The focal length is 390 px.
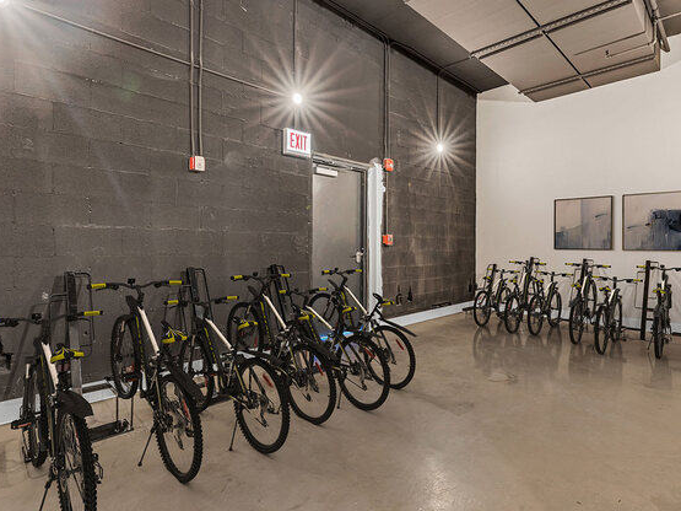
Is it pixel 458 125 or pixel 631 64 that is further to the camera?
pixel 458 125

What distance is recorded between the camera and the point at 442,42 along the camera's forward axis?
17.6ft

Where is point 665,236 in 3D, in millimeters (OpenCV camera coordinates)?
(4289, -250, 4983)

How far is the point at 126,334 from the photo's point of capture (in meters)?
3.03

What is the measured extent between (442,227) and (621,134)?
2.80 meters

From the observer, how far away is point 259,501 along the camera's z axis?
5.98ft

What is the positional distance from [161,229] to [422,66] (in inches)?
185

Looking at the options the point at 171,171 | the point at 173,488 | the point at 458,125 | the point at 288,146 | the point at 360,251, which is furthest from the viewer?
the point at 458,125

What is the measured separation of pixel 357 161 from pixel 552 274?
3.04 meters

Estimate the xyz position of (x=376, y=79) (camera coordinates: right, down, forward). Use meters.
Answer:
(0.49, -2.39, 5.29)

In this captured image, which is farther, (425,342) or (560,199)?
(560,199)

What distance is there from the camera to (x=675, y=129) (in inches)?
194

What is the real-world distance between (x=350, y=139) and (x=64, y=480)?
4.29m

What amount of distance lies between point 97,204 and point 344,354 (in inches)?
85.9

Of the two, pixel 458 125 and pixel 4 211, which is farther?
pixel 458 125

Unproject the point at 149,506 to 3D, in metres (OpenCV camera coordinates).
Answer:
(-0.87, 1.15, 1.82)

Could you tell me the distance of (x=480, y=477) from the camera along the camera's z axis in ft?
6.45

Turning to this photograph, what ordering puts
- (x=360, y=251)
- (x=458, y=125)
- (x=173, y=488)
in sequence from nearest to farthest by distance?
(x=173, y=488), (x=360, y=251), (x=458, y=125)

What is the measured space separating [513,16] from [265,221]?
127 inches

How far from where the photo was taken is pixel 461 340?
4786mm

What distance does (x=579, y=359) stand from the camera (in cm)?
394

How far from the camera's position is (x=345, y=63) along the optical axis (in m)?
4.87

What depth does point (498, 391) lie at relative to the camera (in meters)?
3.12
